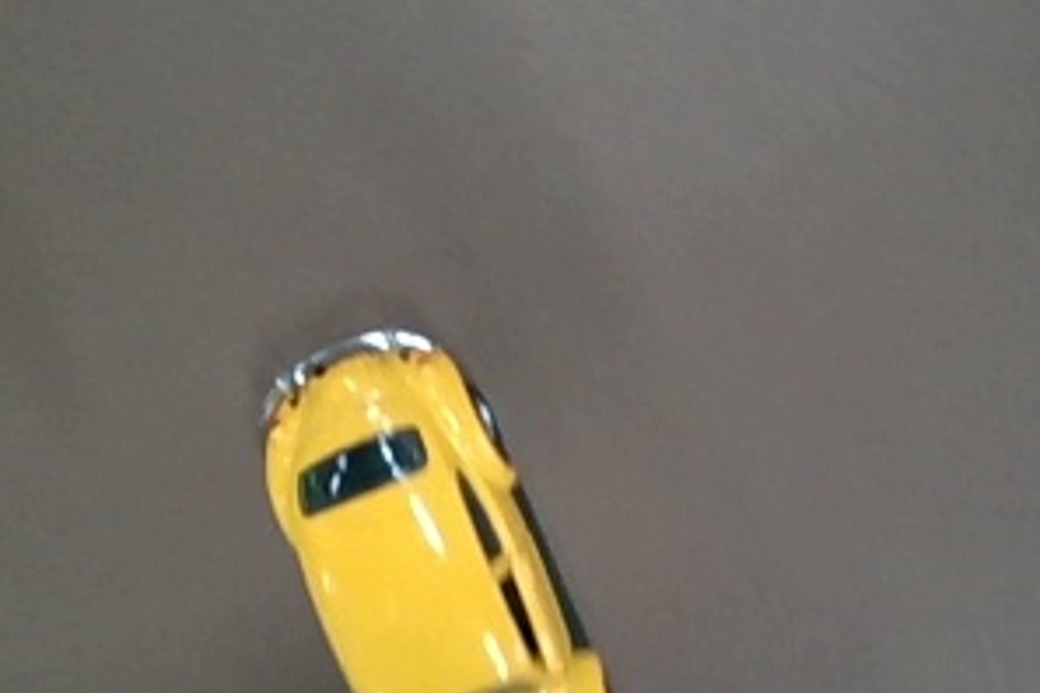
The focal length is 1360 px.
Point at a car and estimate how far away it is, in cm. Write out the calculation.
Pixel: (446, 642)
Endpoints: (331, 644), (545, 549)
Size in pixels = sqrt((545 - 331)**2 + (644 - 549)**2) = 234 px
Actual size ~ 4.5 cm
Distance from the camera = focal length * actual size / size in pixels = 1360 * 4.5 / 234 = 26.2 cm
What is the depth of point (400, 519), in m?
0.252
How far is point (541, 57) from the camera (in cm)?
25.9
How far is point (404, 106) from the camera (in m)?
0.262
